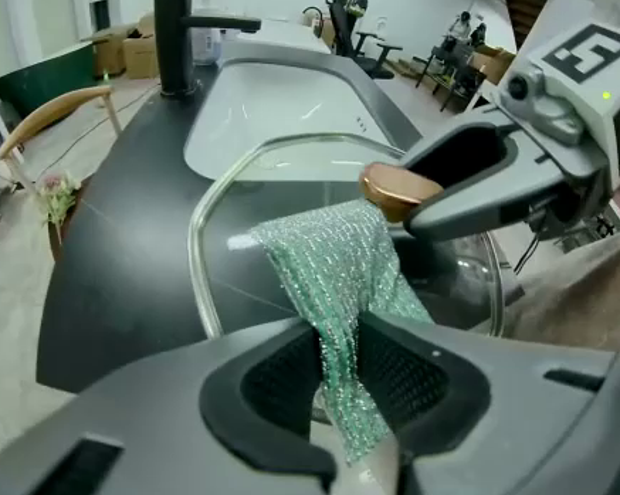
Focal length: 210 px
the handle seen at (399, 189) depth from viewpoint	12.9 cm.
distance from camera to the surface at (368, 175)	13.2 cm.
